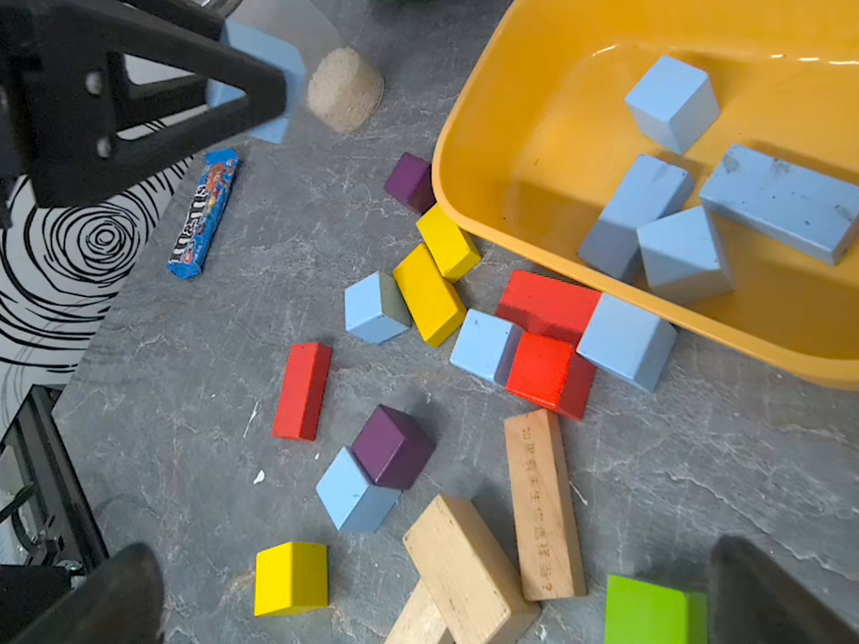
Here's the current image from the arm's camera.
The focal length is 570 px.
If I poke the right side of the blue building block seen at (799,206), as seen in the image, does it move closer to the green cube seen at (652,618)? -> yes
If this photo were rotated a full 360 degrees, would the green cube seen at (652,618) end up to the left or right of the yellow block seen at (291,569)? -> right
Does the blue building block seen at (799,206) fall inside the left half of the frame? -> no
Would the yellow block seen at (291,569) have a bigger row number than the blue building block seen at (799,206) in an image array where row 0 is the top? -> yes
